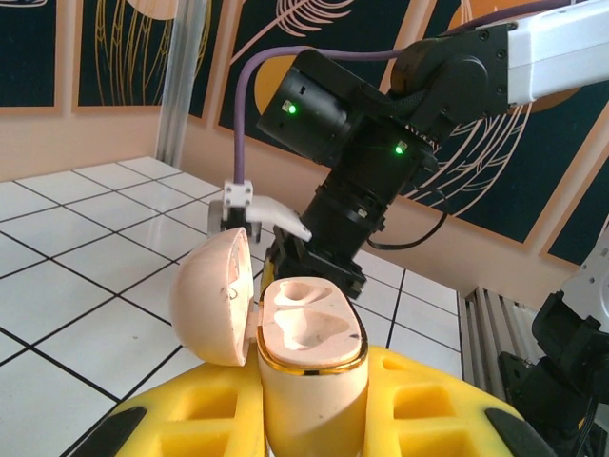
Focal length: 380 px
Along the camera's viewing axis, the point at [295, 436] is 0.068 m out.
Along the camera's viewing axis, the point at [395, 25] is 0.656 m out.
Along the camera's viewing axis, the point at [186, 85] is 0.803 m out.
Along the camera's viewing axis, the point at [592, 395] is 0.369 m out.
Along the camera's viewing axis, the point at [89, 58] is 0.609 m out.
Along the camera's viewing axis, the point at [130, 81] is 0.707 m out.
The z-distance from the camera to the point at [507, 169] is 0.661 m.
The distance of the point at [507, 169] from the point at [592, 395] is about 0.405 m.
